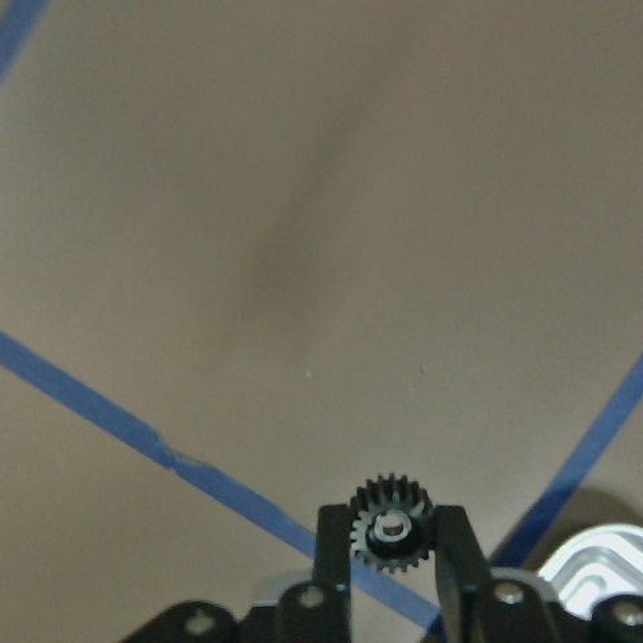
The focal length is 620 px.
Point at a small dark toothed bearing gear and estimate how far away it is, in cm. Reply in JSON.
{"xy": [391, 509], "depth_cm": 14.4}
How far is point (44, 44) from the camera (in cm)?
19.4
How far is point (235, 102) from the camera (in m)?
0.201
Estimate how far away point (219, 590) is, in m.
0.226
